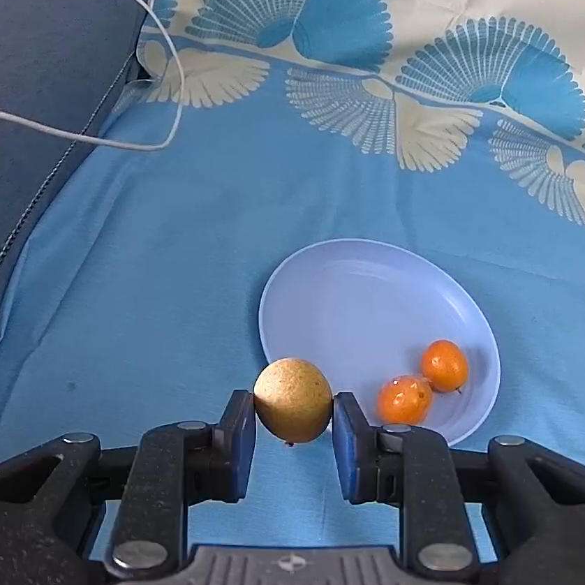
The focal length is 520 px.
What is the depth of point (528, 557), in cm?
5.7
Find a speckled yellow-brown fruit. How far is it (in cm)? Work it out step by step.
Pixel: (293, 396)
Endpoints: (289, 358), (298, 442)
Size in pixels = sqrt((298 - 289)**2 + (442 - 358)**2) = 84 px
Real size ~ 2.3 cm
Distance = focal length * real size / size in pixels = 520 * 2.3 / 84 = 14.2 cm
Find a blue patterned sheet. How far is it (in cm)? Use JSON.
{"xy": [463, 159], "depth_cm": 60.6}
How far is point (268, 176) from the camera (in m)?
0.497
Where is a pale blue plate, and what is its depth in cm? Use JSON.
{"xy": [354, 307], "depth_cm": 41.3}
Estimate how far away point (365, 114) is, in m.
0.592
